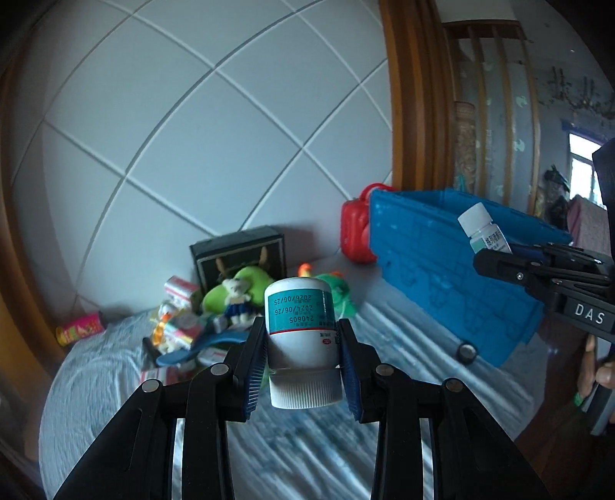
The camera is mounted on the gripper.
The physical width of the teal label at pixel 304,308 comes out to 1.8 centimetres.
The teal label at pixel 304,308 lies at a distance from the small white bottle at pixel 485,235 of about 13.4 centimetres.
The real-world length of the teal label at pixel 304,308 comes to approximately 3.0 centimetres.
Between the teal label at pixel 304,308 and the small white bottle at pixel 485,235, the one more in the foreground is the teal label.
